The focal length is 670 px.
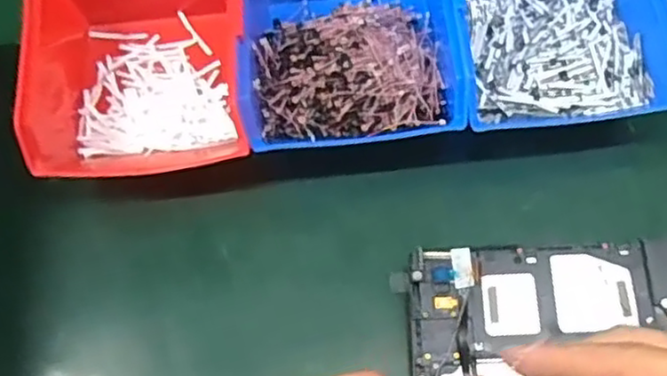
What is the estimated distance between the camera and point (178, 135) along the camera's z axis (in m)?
0.416

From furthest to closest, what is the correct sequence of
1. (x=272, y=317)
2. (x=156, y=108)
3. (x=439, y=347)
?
(x=156, y=108) → (x=272, y=317) → (x=439, y=347)

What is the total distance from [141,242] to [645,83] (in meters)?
0.310

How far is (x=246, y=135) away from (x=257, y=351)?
0.118 metres

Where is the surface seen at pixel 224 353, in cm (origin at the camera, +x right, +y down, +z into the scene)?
(-5.8, 9.1, 37.2)

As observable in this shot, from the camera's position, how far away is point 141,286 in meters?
0.394

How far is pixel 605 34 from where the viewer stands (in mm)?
398

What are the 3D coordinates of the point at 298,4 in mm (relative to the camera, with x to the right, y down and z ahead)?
(-21, -121, 450)

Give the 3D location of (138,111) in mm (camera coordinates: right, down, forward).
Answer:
(-116, -46, 423)

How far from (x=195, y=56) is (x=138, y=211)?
105 mm

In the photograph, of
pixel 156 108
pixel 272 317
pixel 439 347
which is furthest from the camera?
pixel 156 108

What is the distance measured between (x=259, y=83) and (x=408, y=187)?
0.106m

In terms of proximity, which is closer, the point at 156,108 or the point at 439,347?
the point at 439,347

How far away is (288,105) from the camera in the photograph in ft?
1.254

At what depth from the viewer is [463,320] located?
337mm

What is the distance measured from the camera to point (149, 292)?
392 mm

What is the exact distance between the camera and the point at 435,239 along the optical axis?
0.382 metres

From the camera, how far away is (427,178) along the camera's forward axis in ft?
1.324

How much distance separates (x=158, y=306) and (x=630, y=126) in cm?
30.3

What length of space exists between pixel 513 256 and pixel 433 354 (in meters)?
0.068

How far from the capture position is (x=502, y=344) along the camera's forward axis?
33.3cm
